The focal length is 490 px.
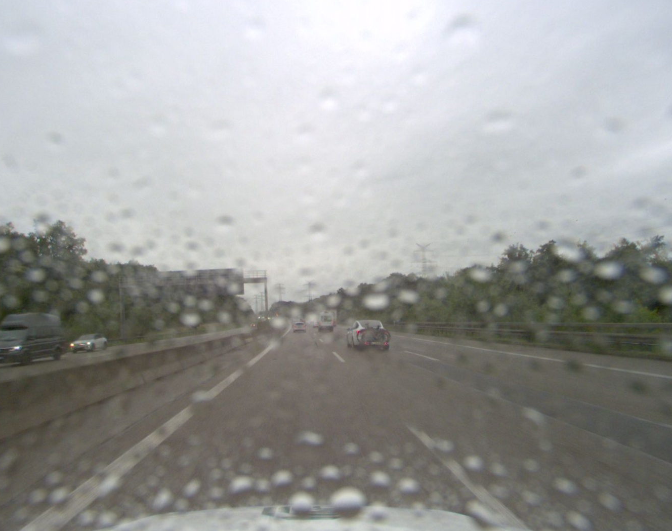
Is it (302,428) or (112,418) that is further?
(112,418)

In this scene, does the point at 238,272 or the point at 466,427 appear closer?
the point at 466,427

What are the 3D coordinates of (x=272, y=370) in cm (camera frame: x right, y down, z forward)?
(-215, 344, 1588)

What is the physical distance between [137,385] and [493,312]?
44424mm

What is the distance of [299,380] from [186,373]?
183 inches

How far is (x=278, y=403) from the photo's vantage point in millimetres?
8859

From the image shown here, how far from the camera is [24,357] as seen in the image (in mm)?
25548

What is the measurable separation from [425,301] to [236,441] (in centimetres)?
7513

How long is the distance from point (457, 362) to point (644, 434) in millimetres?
10943

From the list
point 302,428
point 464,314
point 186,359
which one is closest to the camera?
point 302,428

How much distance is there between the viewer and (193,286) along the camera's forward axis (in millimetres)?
64829

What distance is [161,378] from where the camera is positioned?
13.7 metres

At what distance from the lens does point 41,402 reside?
294 inches

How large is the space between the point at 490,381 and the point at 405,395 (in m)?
3.19

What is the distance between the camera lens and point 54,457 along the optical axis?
5269 mm

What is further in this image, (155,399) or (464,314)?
(464,314)

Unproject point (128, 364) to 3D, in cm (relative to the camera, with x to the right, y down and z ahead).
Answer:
(-520, 242, 1163)

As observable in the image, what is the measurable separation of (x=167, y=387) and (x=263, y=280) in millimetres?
52812

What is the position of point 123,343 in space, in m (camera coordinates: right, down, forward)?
(-26.50, 9.55, 58.03)

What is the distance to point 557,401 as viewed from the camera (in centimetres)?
903

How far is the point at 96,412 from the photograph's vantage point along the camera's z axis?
8340mm

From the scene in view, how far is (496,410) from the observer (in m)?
8.16

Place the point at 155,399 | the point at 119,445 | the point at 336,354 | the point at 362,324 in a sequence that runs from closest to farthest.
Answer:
the point at 119,445, the point at 155,399, the point at 336,354, the point at 362,324
